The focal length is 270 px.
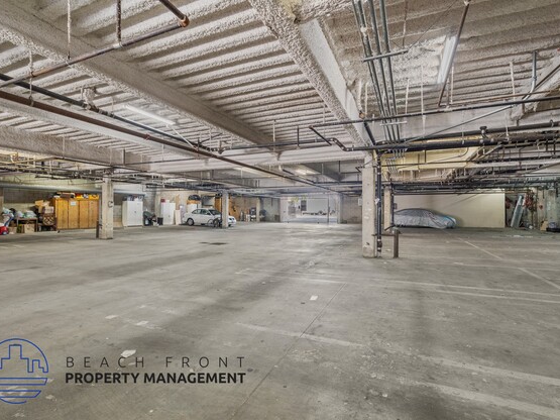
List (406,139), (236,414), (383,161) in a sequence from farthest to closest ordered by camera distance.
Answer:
1. (383,161)
2. (406,139)
3. (236,414)

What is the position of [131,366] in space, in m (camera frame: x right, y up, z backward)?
(-1.19, -1.26, -2.25)

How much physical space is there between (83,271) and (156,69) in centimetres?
445

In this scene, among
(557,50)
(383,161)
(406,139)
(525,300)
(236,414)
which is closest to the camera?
(236,414)

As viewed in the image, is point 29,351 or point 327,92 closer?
point 29,351

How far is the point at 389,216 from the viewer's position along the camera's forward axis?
52.1 ft

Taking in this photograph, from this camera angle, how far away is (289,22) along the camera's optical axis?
2257 millimetres

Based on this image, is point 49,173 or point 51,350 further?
point 49,173

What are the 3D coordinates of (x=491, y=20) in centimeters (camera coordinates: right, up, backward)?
(220, 196, -277)

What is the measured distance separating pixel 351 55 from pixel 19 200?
19.4 meters

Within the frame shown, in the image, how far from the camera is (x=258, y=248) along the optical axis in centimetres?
900

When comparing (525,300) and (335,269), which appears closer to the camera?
(525,300)

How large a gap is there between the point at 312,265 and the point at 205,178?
9640 millimetres

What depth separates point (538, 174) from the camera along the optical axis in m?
10.8

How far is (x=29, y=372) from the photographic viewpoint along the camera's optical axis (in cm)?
219

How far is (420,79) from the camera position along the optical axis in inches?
153

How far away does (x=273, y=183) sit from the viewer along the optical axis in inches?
724

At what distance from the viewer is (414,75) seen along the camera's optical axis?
3803mm

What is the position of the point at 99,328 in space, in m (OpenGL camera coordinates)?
(-1.92, -1.27, -2.99)

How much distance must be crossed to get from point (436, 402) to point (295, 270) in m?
4.14

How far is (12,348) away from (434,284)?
559cm

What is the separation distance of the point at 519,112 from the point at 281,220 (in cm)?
2380

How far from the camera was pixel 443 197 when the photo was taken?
2045 centimetres
